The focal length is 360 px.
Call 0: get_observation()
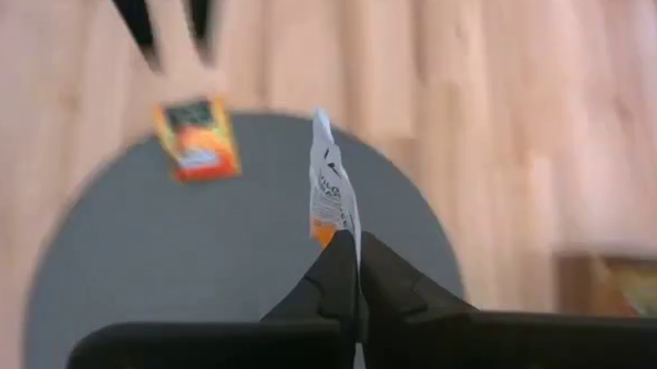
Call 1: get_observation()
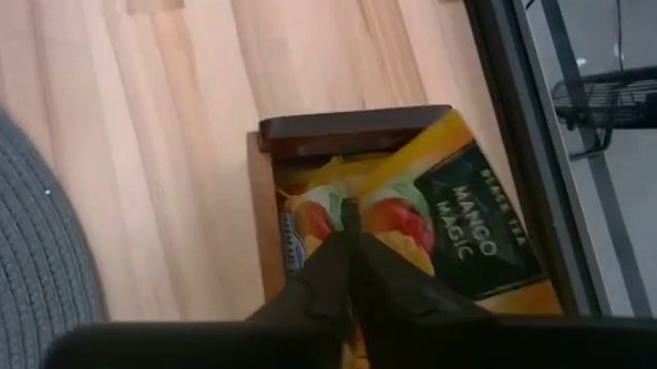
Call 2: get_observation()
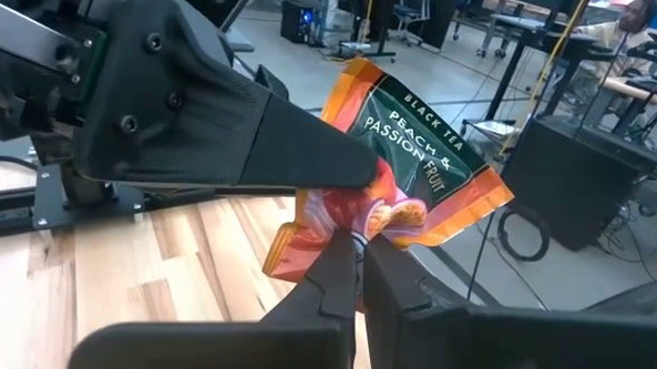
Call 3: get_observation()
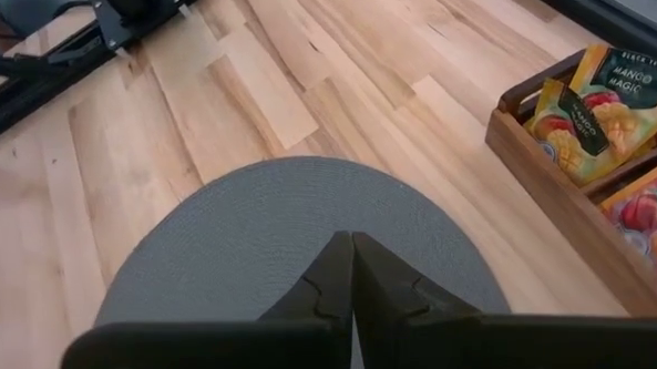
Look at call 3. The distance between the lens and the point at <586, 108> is 9 in.
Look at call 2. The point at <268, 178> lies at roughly 4 in from the camera.
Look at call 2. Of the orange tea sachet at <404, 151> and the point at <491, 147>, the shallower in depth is the orange tea sachet at <404, 151>.
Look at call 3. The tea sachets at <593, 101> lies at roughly 10 in from the camera.
